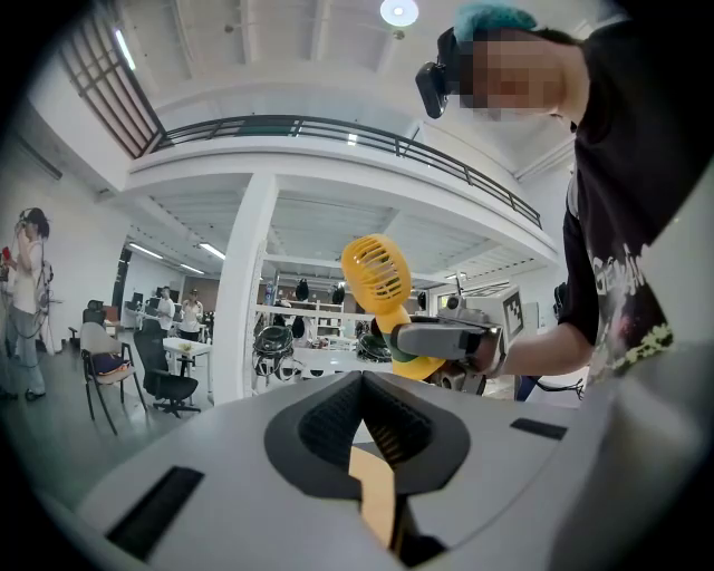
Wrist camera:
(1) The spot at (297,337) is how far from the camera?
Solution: about 1.77m
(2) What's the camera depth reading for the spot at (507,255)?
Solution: about 3.21m
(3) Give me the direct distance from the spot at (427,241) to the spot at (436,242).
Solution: about 0.18m
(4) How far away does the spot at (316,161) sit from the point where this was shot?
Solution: about 1.40m
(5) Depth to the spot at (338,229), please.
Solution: about 2.77m
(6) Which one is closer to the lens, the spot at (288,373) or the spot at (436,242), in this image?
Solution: the spot at (288,373)
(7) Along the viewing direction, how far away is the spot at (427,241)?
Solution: about 2.94m
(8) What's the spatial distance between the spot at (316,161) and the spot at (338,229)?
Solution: about 1.39m
